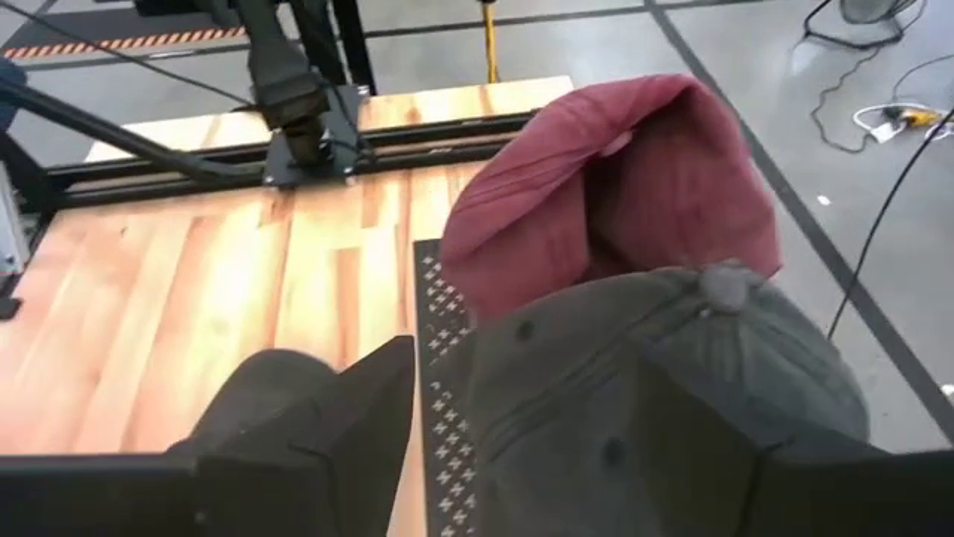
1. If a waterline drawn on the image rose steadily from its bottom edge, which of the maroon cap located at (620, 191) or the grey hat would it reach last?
the maroon cap
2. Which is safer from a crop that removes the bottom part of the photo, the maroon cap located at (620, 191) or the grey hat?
the maroon cap
